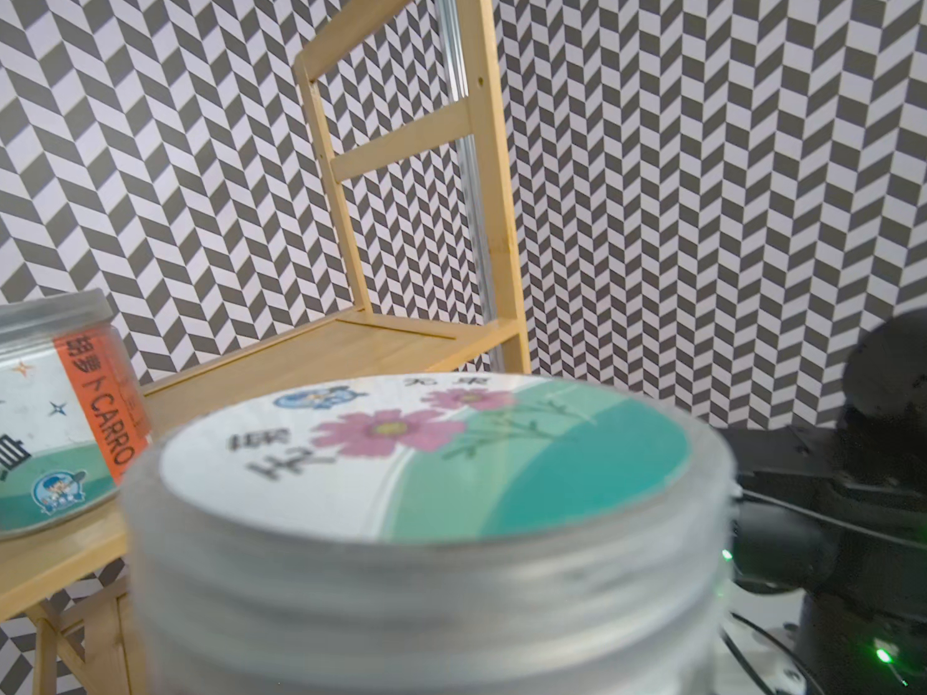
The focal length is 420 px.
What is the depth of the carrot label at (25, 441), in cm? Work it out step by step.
Actual size: about 6.4 cm
Edges: (2, 356), (47, 522)
Size in pixels = sqrt((47 - 2)^2 + (522 - 356)^2) = 172 px
Depth = focal length * actual size / size in pixels = 420 * 6.4 / 172 = 15.6 cm
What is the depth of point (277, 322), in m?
0.589
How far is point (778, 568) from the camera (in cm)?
20.8
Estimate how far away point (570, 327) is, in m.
0.898
